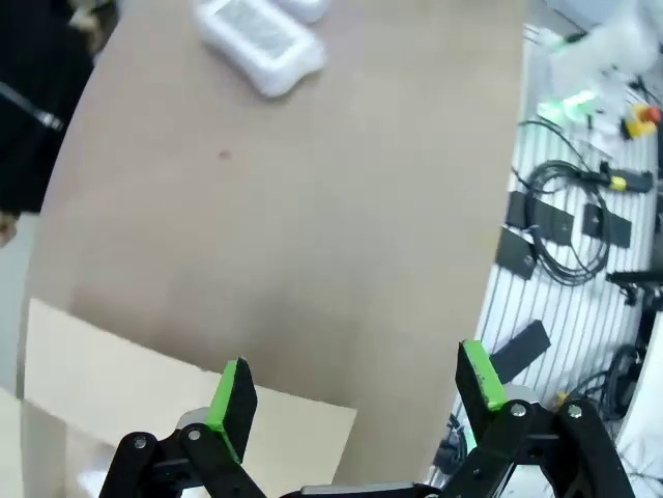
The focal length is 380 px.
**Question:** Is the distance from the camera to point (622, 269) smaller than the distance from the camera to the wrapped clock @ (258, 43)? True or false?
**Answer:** False.

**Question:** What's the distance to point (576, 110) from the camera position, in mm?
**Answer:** 597 mm, roughly.

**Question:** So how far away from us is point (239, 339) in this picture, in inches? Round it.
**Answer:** About 17 in.

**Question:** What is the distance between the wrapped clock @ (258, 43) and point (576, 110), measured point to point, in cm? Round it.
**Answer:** The distance is about 61 cm.

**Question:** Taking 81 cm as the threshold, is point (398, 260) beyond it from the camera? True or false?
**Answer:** False.

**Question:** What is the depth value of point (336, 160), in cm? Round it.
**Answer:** Somewhere near 44 cm.

